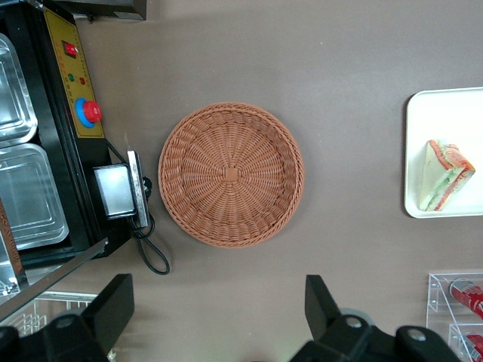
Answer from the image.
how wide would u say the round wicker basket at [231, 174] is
28.9 centimeters

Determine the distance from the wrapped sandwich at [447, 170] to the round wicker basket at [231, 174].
40.3 centimeters

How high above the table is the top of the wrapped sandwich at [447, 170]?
10.7 centimeters

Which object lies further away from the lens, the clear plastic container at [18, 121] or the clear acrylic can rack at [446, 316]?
The clear acrylic can rack

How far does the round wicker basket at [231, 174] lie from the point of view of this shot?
62.1 centimeters

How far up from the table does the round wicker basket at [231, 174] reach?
5.9 centimeters

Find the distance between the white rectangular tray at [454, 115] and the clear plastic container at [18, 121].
84.0 centimeters

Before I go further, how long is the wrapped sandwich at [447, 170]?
12.5 centimeters

